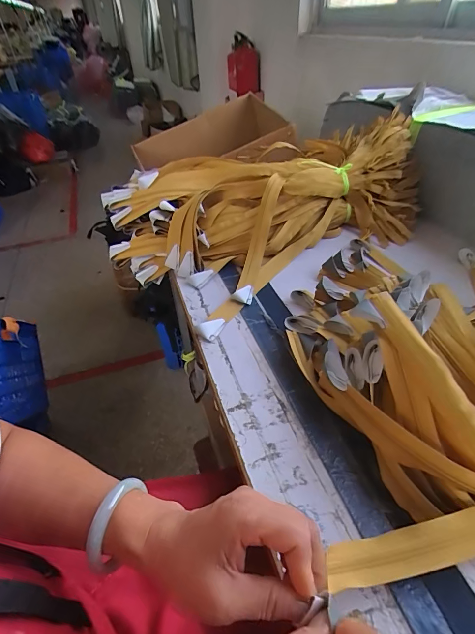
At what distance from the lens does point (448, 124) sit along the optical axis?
744 millimetres

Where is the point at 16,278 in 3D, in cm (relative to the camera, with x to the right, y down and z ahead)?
(-139.6, -24.4, 213.3)

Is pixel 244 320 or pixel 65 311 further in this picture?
pixel 65 311

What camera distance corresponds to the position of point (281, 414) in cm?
45.2

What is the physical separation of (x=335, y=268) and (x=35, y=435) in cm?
54.9

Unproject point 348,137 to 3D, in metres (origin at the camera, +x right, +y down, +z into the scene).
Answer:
(0.296, -0.478, 0.895)

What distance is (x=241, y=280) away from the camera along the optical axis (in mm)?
688

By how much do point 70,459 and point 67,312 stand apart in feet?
6.186

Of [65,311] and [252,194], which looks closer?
[252,194]

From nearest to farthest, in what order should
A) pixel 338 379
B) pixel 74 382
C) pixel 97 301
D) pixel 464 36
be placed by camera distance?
pixel 338 379 < pixel 464 36 < pixel 74 382 < pixel 97 301

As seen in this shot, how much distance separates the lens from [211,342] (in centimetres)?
55.3

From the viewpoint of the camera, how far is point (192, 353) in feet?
4.106

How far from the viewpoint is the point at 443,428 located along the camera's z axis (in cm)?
35.1

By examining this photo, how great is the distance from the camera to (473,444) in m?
0.327

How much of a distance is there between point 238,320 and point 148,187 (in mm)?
367

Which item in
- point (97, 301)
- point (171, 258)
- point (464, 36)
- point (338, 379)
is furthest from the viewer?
point (97, 301)

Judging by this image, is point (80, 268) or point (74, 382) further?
point (80, 268)

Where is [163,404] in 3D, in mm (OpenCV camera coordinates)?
(-296, 354, 1359)

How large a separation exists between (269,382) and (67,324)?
71.43 inches

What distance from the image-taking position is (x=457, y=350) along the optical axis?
0.416 m

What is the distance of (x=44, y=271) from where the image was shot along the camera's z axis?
212.3 cm

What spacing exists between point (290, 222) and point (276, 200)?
5.9cm

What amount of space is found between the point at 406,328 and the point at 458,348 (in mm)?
83
